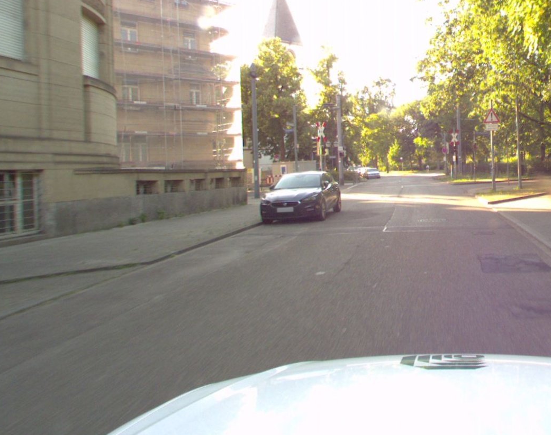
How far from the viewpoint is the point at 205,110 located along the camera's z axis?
40711 millimetres

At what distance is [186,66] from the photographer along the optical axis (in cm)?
4070

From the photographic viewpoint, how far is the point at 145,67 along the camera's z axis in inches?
1573

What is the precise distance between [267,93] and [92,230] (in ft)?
159

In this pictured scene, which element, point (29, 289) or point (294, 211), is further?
point (294, 211)

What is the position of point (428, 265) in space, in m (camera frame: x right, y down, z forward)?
(2.28, 0.75, 7.51)

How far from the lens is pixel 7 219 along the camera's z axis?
42.5ft

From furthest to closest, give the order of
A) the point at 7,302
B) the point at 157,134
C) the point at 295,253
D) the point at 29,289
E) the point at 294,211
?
the point at 157,134, the point at 294,211, the point at 295,253, the point at 29,289, the point at 7,302

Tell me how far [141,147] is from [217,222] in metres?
25.7

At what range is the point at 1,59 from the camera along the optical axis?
41.7ft

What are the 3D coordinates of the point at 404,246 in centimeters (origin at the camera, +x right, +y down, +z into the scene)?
(239, 55, 941)

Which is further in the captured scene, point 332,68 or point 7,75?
point 332,68

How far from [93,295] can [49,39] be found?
8130 mm

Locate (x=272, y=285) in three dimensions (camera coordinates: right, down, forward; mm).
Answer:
(40, 872, 7259)

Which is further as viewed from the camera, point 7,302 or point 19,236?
point 19,236

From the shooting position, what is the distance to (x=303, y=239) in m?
11.7

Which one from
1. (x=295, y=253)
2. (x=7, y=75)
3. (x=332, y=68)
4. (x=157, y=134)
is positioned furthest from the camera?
(x=332, y=68)

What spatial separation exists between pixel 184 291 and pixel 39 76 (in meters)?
8.34

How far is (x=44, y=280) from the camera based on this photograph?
30.5 ft

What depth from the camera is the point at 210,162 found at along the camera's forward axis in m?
40.9

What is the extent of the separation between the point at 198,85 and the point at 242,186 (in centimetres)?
2123

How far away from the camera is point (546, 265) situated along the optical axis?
22.5ft

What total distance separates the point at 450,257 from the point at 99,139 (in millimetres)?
10742
